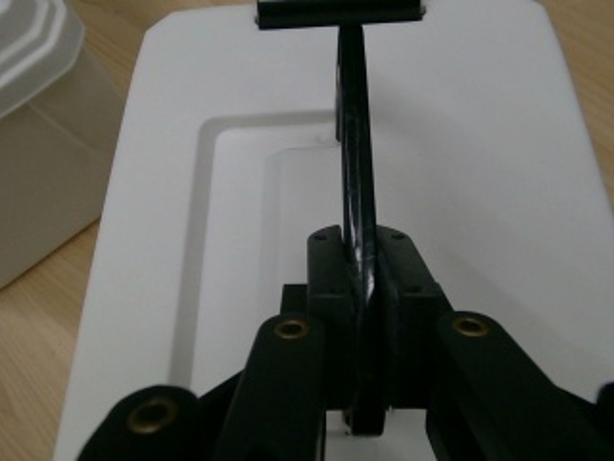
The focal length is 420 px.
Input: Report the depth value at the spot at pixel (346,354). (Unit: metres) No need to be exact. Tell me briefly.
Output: In camera coordinates, the spot at pixel (346,354) has a depth of 0.08 metres.
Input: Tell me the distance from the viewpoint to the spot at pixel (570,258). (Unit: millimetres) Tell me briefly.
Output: The spot at pixel (570,258) is at a depth of 126 millimetres.
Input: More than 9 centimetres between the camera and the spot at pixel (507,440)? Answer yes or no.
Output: No
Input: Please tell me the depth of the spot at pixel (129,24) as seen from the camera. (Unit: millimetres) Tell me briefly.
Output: The spot at pixel (129,24) is at a depth of 332 millimetres.
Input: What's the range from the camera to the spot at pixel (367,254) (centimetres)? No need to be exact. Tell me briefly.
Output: The spot at pixel (367,254) has a depth from the camera of 9 centimetres.
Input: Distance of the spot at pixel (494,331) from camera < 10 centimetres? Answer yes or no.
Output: Yes
